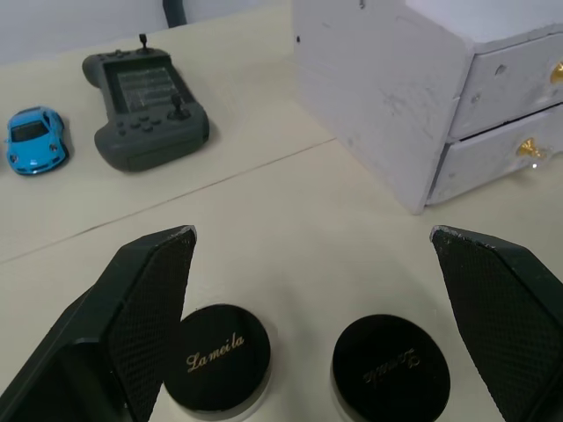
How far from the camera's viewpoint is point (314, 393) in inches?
6.69

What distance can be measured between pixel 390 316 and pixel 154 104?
0.955ft

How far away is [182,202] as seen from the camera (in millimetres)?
276

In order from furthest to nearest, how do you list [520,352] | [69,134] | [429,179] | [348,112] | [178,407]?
[69,134] > [348,112] > [429,179] > [178,407] > [520,352]

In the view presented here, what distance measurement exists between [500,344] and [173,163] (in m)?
0.290

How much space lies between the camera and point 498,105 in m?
0.206

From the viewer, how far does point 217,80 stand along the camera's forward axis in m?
0.417

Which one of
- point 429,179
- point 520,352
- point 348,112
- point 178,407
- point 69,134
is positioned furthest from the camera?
point 69,134

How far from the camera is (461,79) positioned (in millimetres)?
178

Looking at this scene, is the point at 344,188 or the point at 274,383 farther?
the point at 344,188

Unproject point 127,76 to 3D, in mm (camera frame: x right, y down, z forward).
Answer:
(-167, -142, 379)

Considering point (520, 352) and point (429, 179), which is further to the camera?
point (429, 179)

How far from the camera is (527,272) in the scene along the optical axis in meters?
0.067

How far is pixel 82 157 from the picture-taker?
326mm

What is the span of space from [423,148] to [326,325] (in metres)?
0.125

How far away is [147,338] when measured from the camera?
68 mm

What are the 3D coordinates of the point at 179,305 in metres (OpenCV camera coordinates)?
(-0.025, 0.025, 0.087)

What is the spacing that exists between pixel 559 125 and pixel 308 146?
0.192m

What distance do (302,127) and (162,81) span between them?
0.162 m

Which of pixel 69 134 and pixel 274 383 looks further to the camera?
pixel 69 134

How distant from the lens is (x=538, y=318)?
0.060 metres

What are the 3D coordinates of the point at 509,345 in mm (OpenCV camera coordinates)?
(45, 28, 68)

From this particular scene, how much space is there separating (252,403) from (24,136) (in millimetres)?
317
